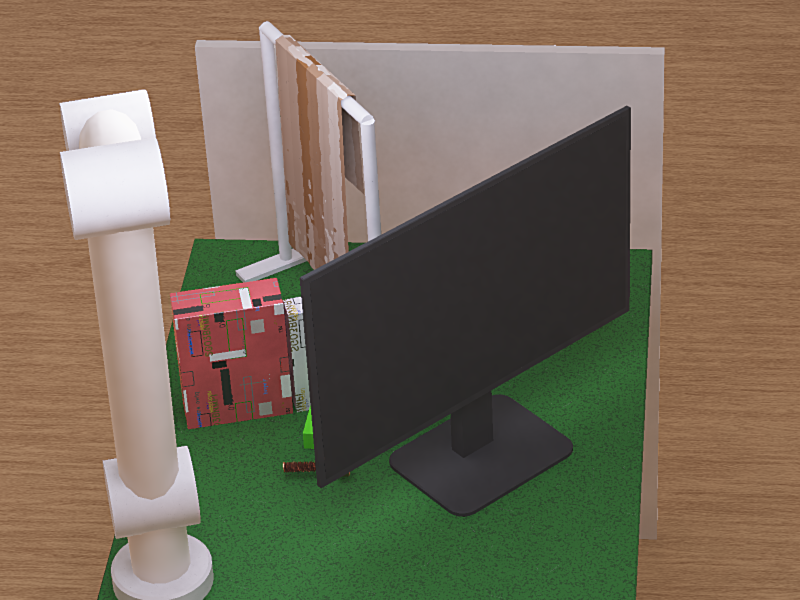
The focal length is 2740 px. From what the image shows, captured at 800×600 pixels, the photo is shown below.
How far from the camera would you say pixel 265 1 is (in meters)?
6.317

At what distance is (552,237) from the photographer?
3.695 m

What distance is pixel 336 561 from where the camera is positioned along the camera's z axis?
3668mm

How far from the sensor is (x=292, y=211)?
13.299 ft

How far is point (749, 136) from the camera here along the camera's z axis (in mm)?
5793

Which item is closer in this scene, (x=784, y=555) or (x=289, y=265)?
(x=289, y=265)

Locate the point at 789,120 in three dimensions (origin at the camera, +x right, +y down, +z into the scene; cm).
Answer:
(83.0, -38.2, 583.4)

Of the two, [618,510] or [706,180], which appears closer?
[618,510]

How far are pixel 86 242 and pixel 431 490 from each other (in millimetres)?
2002

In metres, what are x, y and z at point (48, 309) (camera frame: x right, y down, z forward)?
(-0.696, 0.019, 5.427)

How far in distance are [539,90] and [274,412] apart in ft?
2.371

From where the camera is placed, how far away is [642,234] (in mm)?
4416

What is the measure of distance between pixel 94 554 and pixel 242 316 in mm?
1186

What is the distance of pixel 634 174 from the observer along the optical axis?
4.346 m

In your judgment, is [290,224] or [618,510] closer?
[618,510]

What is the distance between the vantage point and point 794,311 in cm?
531.3

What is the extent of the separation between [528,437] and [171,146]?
86.49 inches

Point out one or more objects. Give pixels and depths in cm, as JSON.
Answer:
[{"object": "monitor", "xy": [469, 321], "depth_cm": 366.0}]
